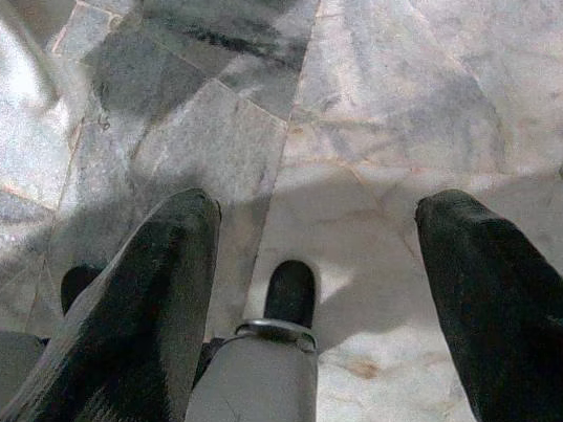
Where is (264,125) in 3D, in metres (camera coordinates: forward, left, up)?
(0.644, 0.026, 0.131)

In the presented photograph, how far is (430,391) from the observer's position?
61.0 cm

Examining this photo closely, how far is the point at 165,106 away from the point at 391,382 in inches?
21.18

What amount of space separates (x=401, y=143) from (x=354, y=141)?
7.0cm

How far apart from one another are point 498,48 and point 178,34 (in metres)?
0.498

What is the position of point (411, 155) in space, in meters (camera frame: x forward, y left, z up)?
(0.628, -0.197, 0.084)

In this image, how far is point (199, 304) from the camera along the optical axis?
0.081m

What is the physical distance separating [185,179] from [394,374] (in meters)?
0.427

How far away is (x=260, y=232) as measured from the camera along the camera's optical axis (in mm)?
640

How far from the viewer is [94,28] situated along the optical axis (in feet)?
2.202

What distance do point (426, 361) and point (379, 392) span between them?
8.2 centimetres

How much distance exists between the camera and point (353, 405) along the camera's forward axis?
24.36 inches

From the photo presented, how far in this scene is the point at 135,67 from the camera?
66.2 cm

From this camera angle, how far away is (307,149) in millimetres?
639

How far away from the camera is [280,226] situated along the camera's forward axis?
63.8 cm

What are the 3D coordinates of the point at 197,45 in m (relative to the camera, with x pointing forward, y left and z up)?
(0.655, 0.131, 0.259)

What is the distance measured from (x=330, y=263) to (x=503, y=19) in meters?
0.464

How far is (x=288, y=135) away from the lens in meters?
0.641
